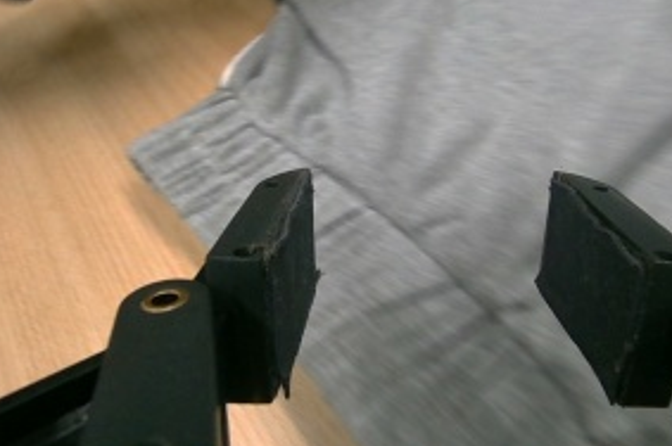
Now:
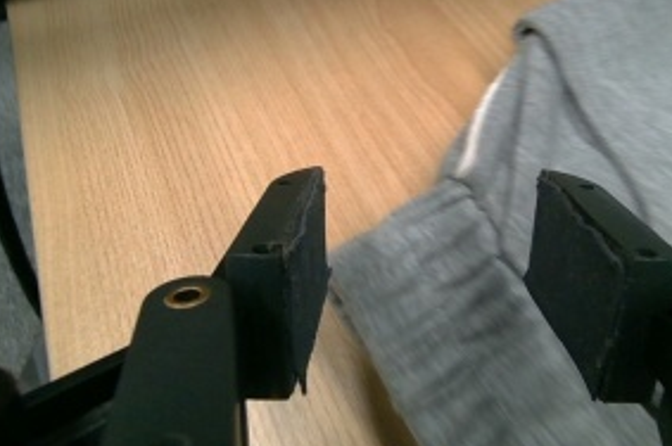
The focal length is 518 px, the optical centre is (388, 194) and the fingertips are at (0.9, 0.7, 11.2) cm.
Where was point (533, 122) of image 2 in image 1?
[278, 48]
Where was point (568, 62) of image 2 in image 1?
[306, 10]
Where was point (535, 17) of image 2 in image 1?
out of view
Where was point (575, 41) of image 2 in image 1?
out of view
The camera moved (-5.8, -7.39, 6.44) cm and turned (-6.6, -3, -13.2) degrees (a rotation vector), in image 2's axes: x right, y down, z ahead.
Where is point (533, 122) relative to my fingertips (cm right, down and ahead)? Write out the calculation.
Match in image 1: (278, 48)
Lens distortion: small
With the camera's turn undone = (278, 48) rotated by (6.6, 3, 13.2) degrees = (346, -36)
Disparity in x = 346 - 533 = -187 px
Pixels from centre = 346 - 388 = -42 px
Depth = (focal length * move right - pixels from centre * move ahead) / disparity = (518 * (-5.8) - (-42) * 6.44) / (-187) = (-3004.4 - (-270.48)) / (-187) = -2733.92 / (-187) = 14.6 cm
Right of the camera = (x - centre x) * depth / focal length = (533 - 388) * 14.6 / 518 = 4.1 cm
Down from the camera = (y - centre y) * depth / focal length = (122 - 194) * 14.6 / 518 = -2.0 cm
From the fingertips = (right, down, depth) - fingertips = (4.1, -2.0, 14.6) - (0.9, 0.7, 11.2) = (3.2, -2.7, 3.4) cm
Would closing now pinch that exact spot? no
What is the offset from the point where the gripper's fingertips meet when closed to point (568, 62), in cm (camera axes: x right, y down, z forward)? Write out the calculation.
Match in image 1: (306, 10)
Lens distortion: small
With the camera's turn undone = (306, 10) rotated by (6.6, 3, 13.2) degrees = (383, -70)
Disparity in x = 383 - 568 = -185 px
Pixels from centre = 383 - 388 = -5 px
Depth = (focal length * move right - pixels from centre * move ahead) / disparity = (518 * (-5.8) - (-5) * 6.44) / (-185) = (-3004.4 - (-32.2)) / (-185) = -2972.2 / (-185) = 16.1 cm
Right of the camera = (x - centre x) * depth / focal length = (568 - 388) * 16.1 / 518 = 5.6 cm
Down from the camera = (y - centre y) * depth / focal length = (62 - 194) * 16.1 / 518 = -4.1 cm
From the fingertips = (right, down, depth) - fingertips = (5.6, -4.1, 16.1) - (0.9, 0.7, 11.2) = (4.7, -4.8, 4.9) cm
Would closing now pinch that exact spot? no
